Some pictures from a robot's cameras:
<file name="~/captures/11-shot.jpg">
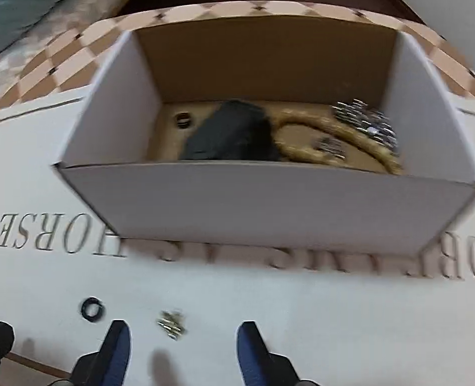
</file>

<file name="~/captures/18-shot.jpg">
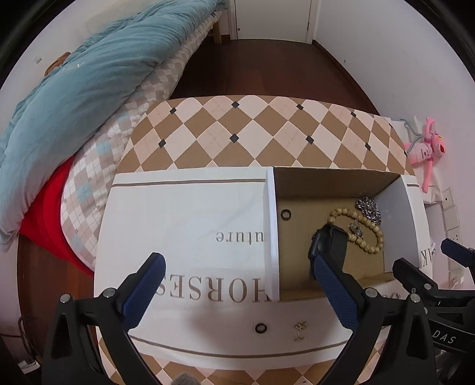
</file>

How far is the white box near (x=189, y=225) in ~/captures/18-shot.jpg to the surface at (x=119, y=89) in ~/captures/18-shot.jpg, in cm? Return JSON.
{"value_cm": 31.7}
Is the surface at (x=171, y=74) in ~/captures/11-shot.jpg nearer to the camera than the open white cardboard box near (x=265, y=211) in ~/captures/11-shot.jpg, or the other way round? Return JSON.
{"value": "open white cardboard box near (x=265, y=211) in ~/captures/11-shot.jpg"}
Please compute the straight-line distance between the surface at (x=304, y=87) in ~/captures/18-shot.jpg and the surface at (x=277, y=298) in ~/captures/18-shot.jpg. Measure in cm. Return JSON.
{"value_cm": 129.5}
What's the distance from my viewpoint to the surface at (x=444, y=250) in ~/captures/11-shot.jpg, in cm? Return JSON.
{"value_cm": 15.3}
